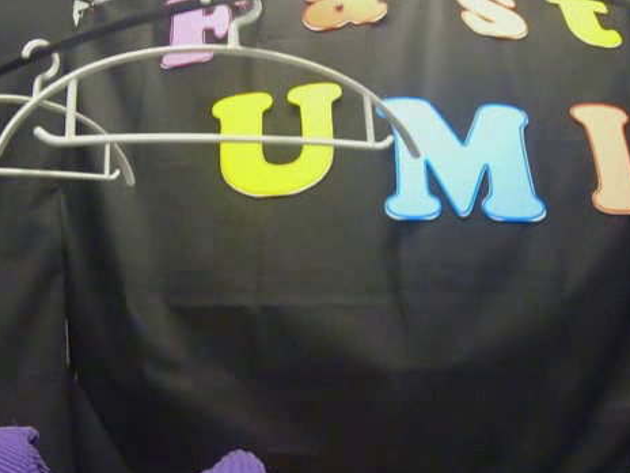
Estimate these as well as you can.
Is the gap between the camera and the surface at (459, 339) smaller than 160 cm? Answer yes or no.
yes
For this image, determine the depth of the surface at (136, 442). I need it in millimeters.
around 946 mm
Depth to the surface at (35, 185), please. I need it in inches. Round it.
around 39 in
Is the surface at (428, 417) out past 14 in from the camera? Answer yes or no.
yes
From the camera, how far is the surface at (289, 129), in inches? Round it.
around 38 in
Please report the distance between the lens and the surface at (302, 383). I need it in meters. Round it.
around 0.85 m
